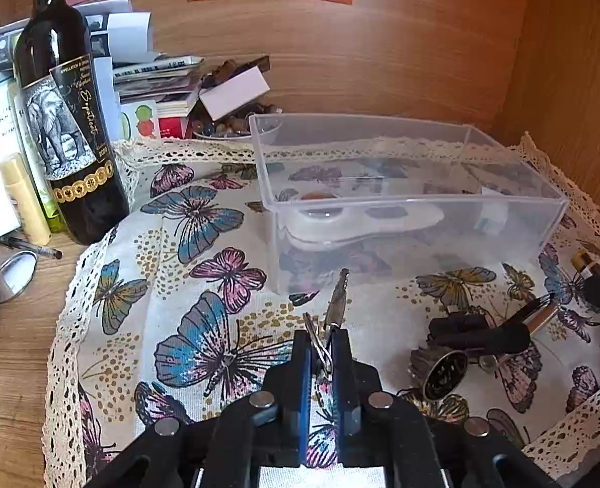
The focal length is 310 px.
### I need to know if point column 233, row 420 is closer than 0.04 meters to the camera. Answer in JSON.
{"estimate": false}

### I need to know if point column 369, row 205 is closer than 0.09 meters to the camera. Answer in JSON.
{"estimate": false}

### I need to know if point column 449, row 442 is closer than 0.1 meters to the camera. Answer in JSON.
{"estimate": true}

